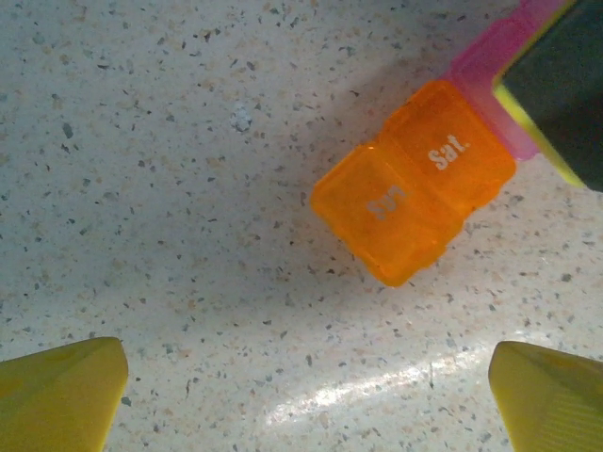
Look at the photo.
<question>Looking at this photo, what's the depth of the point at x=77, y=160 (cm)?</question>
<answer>About 14 centimetres</answer>
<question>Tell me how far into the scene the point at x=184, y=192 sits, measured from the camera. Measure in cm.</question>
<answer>About 14 centimetres</answer>
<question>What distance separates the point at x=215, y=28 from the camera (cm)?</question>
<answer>About 13 centimetres</answer>
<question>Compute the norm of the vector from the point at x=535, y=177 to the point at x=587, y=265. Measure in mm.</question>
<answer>About 40 millimetres</answer>
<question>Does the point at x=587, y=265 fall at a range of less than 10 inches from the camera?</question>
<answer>Yes</answer>
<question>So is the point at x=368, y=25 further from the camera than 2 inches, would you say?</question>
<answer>Yes</answer>
